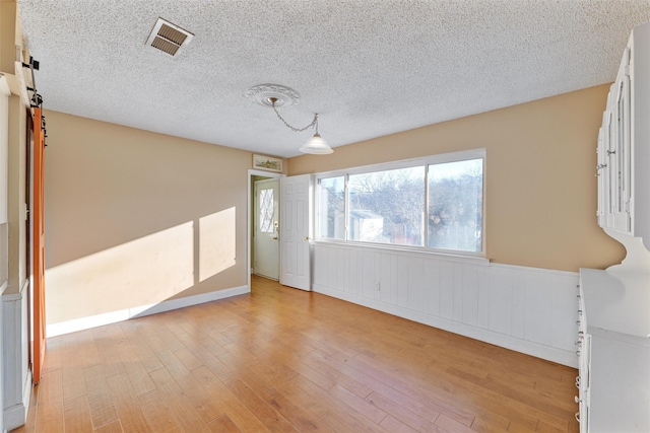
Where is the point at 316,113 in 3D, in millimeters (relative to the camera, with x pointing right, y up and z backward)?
(-94, 1133, -3043)

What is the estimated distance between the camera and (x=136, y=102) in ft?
9.25

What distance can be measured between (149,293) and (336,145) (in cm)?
343

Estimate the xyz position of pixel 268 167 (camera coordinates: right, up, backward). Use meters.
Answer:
(-1.04, 0.90, -5.12)

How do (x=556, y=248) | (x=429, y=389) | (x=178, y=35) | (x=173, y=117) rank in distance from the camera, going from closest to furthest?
(x=178, y=35), (x=429, y=389), (x=556, y=248), (x=173, y=117)

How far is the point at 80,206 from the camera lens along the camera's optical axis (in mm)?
3201

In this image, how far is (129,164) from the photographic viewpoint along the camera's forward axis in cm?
356

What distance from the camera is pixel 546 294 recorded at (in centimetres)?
263

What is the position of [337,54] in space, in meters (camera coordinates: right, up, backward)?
(0.09, 1.14, -1.95)

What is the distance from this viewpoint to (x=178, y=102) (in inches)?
111

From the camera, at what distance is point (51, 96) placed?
268 centimetres

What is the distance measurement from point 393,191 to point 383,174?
1.02 ft

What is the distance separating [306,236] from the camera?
4906 millimetres

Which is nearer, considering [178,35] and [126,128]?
[178,35]

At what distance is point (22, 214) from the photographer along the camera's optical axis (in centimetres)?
188

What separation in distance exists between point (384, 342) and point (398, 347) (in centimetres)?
17

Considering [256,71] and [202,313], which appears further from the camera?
[202,313]

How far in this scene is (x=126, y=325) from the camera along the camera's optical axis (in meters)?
3.37

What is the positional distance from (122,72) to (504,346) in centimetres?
430

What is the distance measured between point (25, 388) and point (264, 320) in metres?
2.06

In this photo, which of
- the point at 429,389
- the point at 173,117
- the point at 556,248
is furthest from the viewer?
the point at 173,117

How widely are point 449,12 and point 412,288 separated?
2.92 metres

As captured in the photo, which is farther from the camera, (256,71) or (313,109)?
(313,109)
